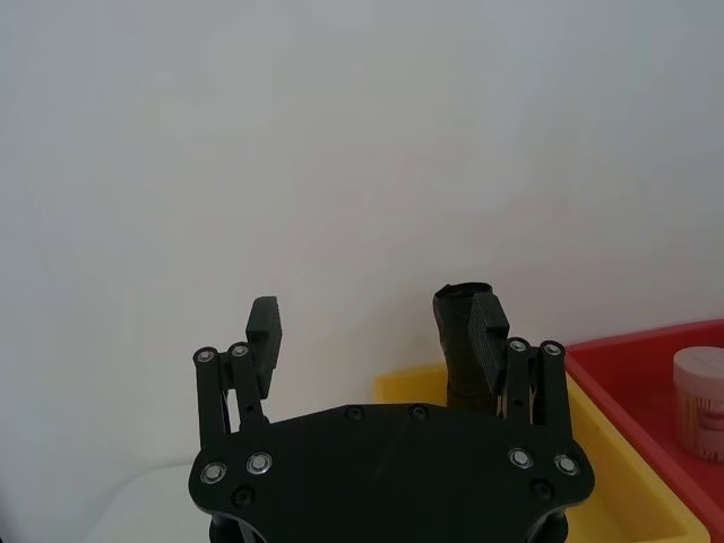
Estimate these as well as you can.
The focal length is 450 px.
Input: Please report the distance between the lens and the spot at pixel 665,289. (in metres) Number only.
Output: 0.445
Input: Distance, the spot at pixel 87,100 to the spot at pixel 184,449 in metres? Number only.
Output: 0.335
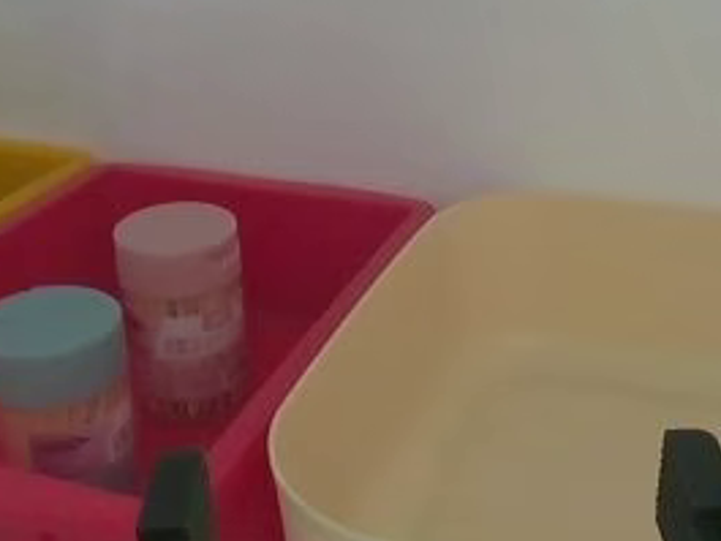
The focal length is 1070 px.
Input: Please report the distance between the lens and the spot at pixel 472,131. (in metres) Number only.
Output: 0.483
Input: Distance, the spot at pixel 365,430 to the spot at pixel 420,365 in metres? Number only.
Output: 0.057
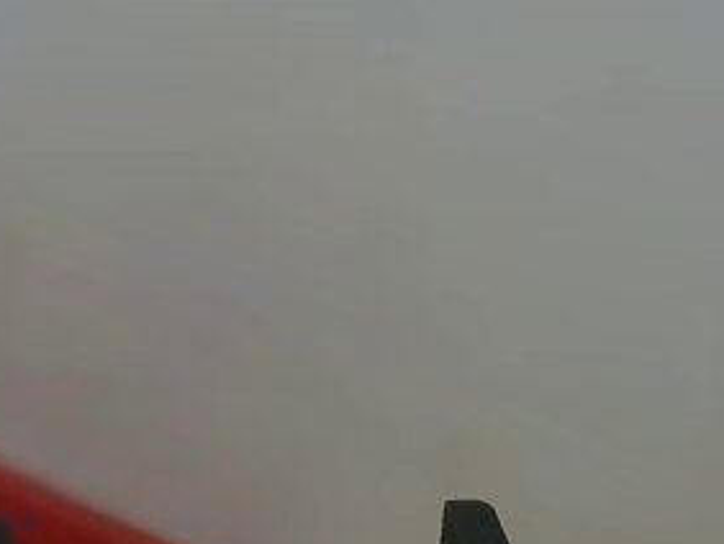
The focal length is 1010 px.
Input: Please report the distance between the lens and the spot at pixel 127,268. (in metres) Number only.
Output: 0.417
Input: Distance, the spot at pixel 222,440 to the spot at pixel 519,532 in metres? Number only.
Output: 0.126
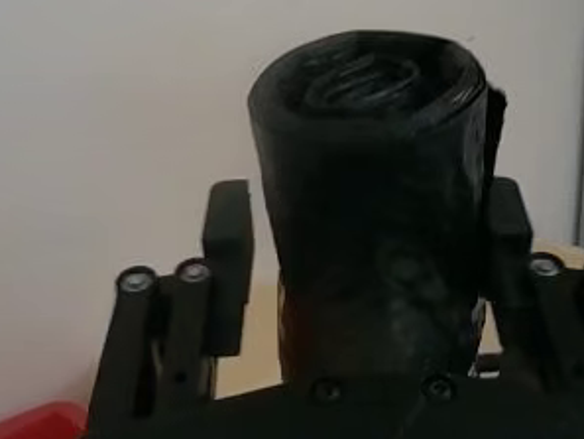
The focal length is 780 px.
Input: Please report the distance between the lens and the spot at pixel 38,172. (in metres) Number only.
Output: 0.436
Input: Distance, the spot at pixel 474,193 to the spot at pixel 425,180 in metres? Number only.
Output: 0.013
